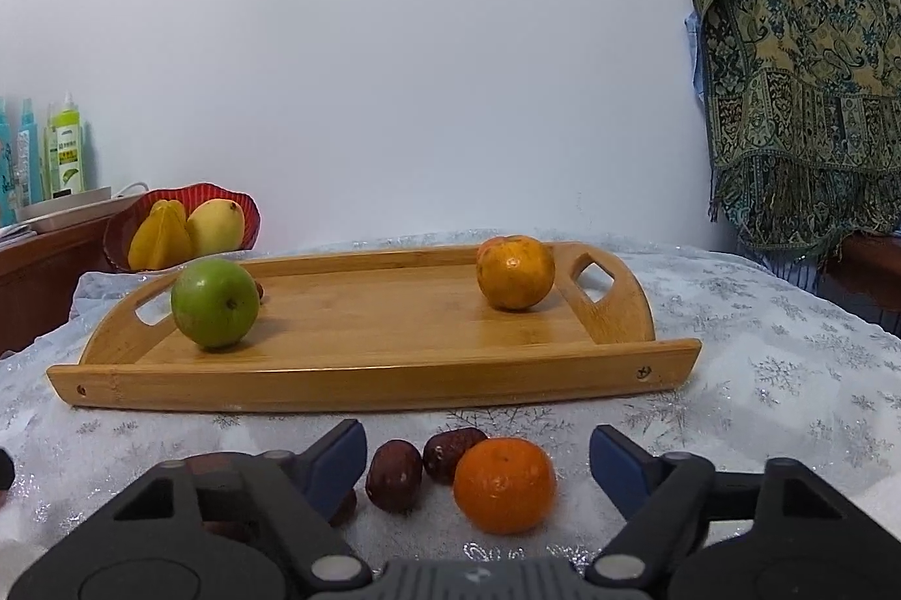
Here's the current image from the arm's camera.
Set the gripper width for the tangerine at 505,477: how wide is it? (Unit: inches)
1.4 inches
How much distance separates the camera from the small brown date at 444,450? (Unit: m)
0.181 metres
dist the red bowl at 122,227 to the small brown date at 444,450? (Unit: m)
0.585 metres
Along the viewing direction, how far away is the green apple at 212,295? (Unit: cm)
26.0 centimetres
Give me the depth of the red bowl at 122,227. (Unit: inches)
19.8 inches
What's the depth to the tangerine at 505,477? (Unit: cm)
15.5 centimetres
